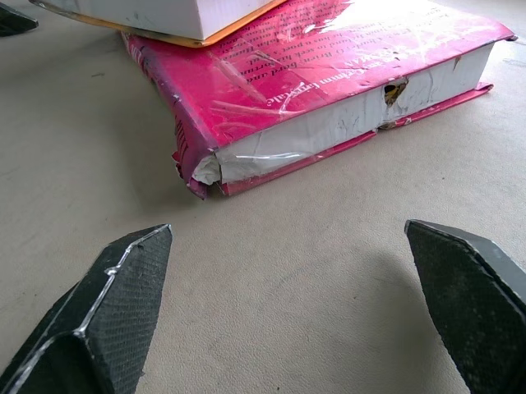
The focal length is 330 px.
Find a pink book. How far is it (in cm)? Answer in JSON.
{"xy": [329, 98], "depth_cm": 12.3}
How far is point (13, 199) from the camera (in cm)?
13.8
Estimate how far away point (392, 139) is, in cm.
14.7
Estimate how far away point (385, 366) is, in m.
0.09
